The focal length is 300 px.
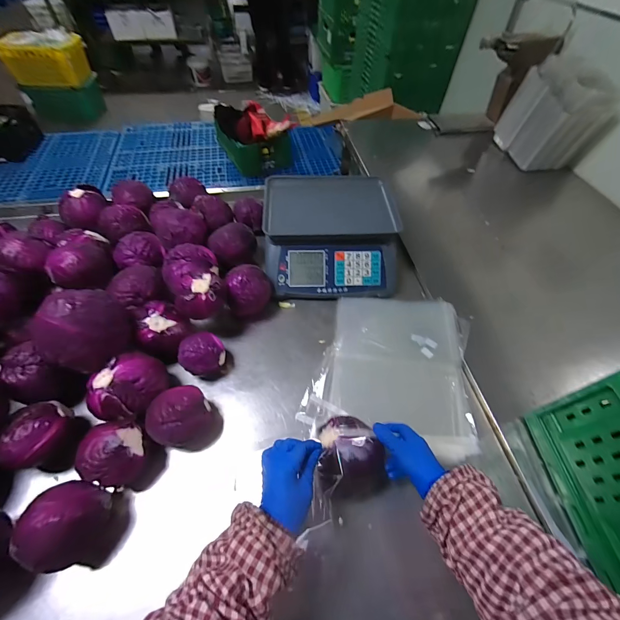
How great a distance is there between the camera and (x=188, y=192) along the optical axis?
0.861 meters

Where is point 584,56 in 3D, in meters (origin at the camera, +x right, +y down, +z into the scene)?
(0.983, -0.907, 1.069)

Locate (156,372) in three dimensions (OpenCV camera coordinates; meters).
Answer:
(-0.282, 0.114, 0.548)

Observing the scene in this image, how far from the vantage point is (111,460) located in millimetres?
453

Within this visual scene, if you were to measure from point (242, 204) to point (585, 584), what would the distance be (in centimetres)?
90.2

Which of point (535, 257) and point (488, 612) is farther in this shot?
point (535, 257)

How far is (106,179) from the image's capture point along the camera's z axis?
2270 millimetres

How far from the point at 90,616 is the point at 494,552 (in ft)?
1.782

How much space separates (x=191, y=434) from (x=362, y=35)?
247.3 cm

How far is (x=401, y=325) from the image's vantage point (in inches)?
27.62

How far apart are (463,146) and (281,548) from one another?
1837mm

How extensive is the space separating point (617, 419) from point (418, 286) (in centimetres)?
46.1

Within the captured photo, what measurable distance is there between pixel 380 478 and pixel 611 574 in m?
0.331

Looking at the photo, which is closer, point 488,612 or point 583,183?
point 488,612

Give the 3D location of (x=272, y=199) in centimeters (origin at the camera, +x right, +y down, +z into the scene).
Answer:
(-10.0, -29.5, 80.1)

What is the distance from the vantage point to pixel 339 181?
2.812 feet

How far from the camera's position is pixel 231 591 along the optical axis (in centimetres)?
29.1

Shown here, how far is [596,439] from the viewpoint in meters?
0.441

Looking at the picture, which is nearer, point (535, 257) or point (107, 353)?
point (107, 353)

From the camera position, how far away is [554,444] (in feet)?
1.695

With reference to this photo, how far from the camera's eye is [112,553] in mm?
468

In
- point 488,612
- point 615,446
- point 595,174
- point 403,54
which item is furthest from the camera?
point 403,54

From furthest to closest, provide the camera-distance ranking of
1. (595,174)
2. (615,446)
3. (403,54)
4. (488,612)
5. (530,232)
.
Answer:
(403,54) → (595,174) → (530,232) → (615,446) → (488,612)
